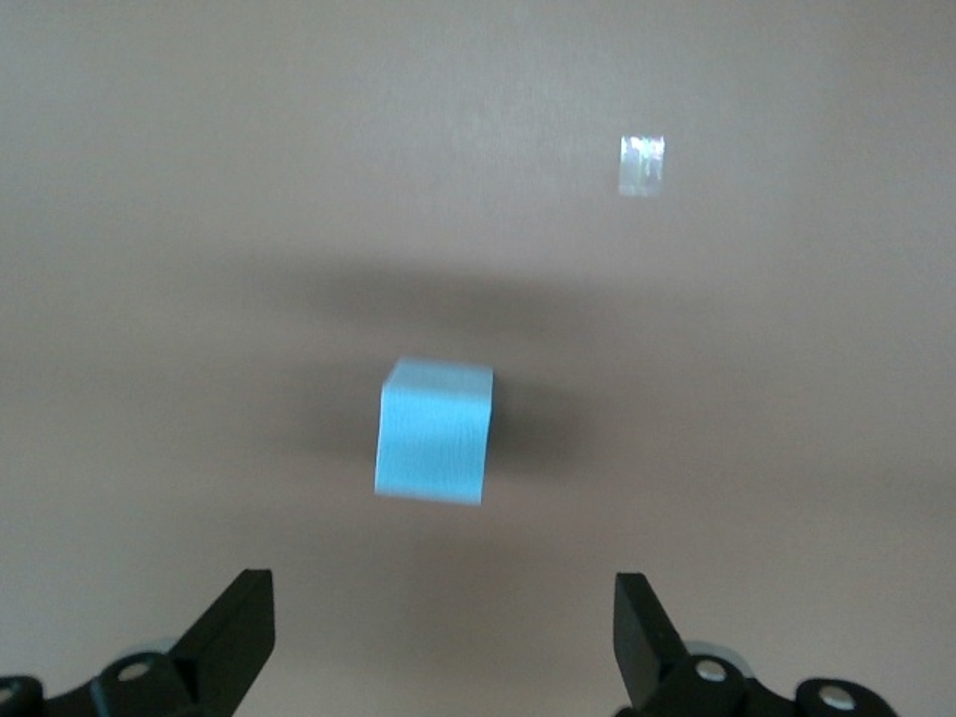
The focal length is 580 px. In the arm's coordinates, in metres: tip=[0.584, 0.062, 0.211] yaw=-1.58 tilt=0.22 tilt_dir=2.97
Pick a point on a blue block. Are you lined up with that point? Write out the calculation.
Blue block: at (436, 404)
Going straight down, the gripper lands at: (473, 392)
Error right in the image ~ -0.018 m
Error up in the image ~ -0.002 m
Image right, in the arm's axes = (cos(yaw), sin(yaw)) = (cos(-1.58), sin(-1.58)) = (-0.009, -1.000)
Image up, in the arm's axes = (-sin(yaw), cos(yaw)) = (1.000, -0.009)
Move = error right * image right + error up * image up = -0.018 * (-0.009, -1.000) + (-0.002) * (1.000, -0.009) = (-0.002, 0.018) m
Goal = tip + move = (0.584, 0.062) + (-0.002, 0.018) = (0.582, 0.080) m
Distance to move = sqrt((-0.002)**2 + 0.018**2) = 0.018 m
Lined up (within 0.02 m)? 0.018 < 0.02, so yes
